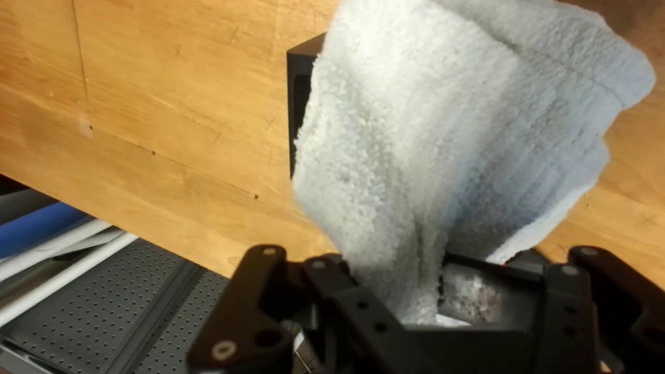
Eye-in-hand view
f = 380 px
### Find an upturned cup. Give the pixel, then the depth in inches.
I can't see the upturned cup here.

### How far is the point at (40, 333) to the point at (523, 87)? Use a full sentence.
The direct distance between the point at (40, 333) and the point at (523, 87) works out to 41.3 inches.

